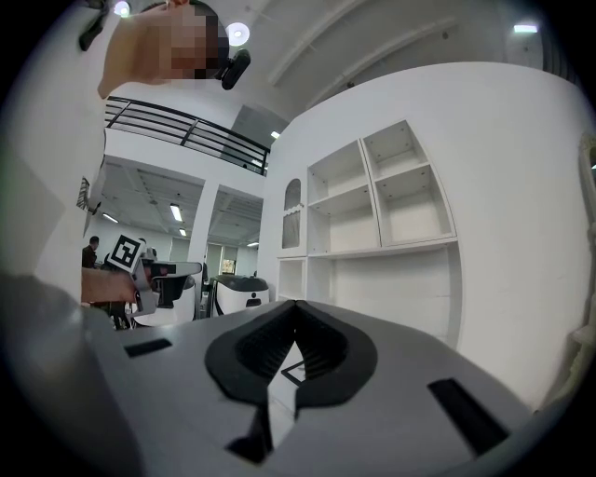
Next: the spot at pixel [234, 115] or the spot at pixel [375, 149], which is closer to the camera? spot at pixel [375, 149]
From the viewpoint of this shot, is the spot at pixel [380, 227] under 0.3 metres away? No.
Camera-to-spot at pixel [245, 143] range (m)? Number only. 2.57
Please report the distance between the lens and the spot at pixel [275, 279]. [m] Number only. 1.54
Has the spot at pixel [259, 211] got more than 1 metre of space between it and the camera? Yes.
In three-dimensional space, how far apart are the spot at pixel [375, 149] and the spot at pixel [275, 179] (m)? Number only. 1.61
